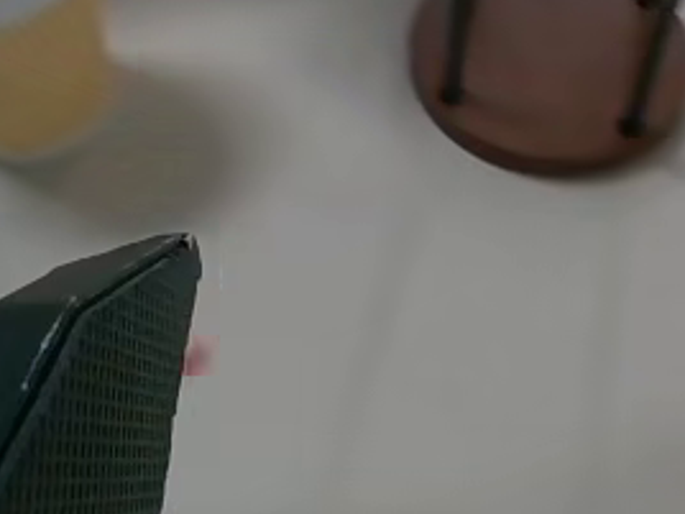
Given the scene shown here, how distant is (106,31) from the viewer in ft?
1.205

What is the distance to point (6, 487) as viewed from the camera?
67 mm

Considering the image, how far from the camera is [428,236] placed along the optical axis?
325mm

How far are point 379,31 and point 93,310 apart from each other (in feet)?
0.992

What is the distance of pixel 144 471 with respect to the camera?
0.091 meters

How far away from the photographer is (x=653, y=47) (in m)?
0.352

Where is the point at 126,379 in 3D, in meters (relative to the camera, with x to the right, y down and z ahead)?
(-0.017, 0.010, 0.087)

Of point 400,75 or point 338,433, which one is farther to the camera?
point 400,75

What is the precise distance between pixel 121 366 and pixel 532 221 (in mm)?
256

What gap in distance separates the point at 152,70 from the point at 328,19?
0.066 metres

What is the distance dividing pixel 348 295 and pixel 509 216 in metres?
0.060

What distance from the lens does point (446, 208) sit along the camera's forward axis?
0.330m

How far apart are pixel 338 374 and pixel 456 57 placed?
0.121m

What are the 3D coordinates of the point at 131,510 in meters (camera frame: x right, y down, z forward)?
(-0.017, 0.020, 0.087)

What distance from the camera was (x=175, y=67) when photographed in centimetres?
36.0

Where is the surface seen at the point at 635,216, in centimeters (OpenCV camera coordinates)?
(9.7, -1.3, 32.7)

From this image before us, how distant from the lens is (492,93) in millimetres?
346

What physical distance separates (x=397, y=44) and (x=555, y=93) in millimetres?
61

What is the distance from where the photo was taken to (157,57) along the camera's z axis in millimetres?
362
